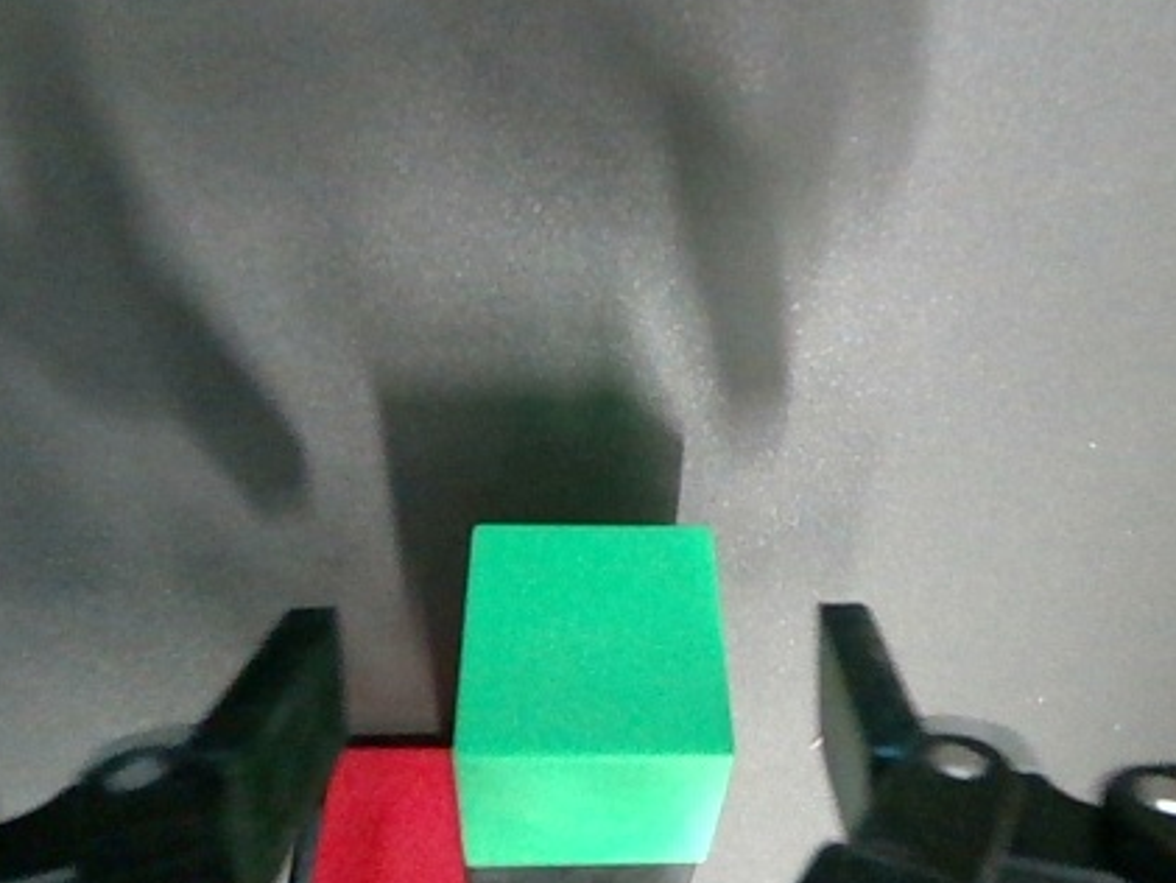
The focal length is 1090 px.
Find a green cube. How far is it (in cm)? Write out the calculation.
Position in the image: (593, 736)
Edges: (594, 526), (594, 864)
Size in pixels = 864 − 526 = 338 px
Physical size ≈ 4.1 cm
Distance from the camera = focal length × physical size / size in pixels = 1090 × 4.1 / 338 = 13.2 cm
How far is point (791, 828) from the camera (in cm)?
23.7
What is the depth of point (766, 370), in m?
0.155
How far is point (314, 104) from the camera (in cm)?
12.3
